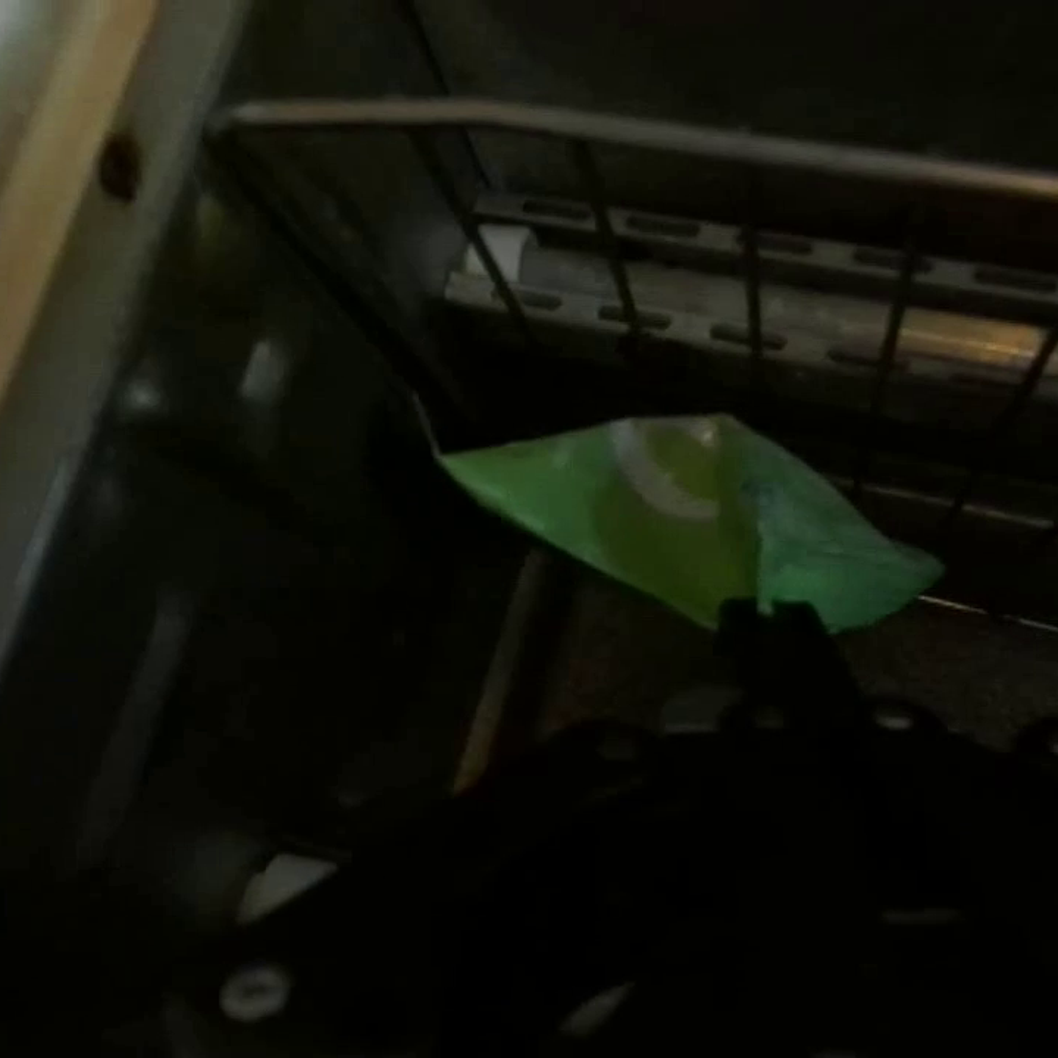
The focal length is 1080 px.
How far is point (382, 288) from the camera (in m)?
0.18
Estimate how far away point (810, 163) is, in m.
0.11
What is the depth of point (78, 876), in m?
0.14
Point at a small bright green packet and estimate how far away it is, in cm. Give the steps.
Position in the image: (679, 501)
Opposite edges: (648, 593), (739, 423)
Size in the image = sqrt((739 - 648)**2 + (593 - 423)**2) = 193 px
True size ~ 3.3 cm
Depth = focal length * true size / size in the image = 1080 * 3.3 / 193 = 18.5 cm
